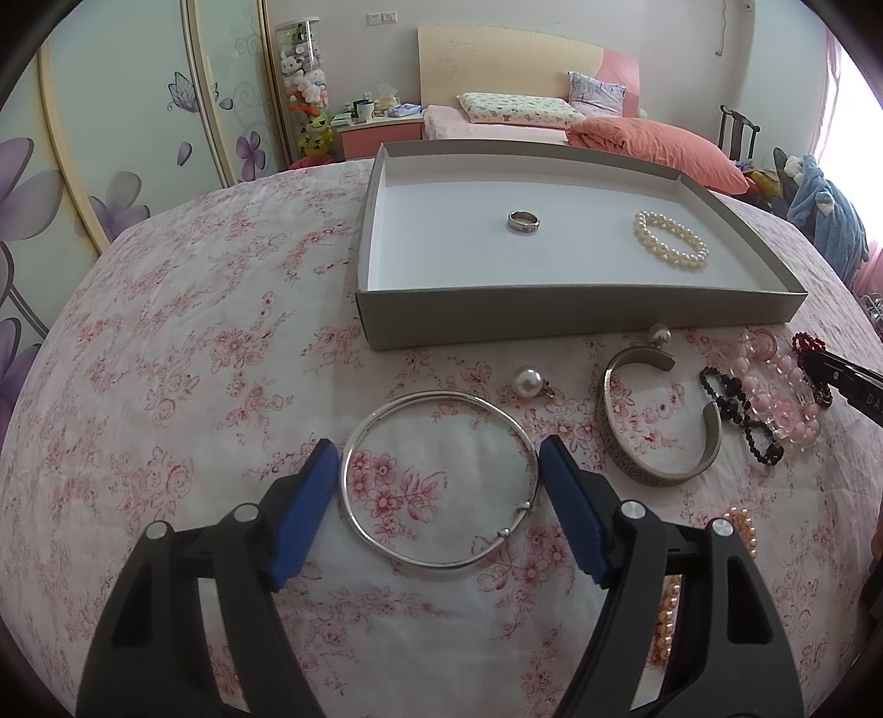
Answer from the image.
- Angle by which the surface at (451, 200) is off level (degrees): 2°
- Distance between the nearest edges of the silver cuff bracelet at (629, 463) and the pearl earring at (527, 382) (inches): 0.7 inches
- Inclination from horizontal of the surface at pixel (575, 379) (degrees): 0°
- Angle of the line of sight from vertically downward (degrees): 38°
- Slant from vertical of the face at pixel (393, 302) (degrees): 2°
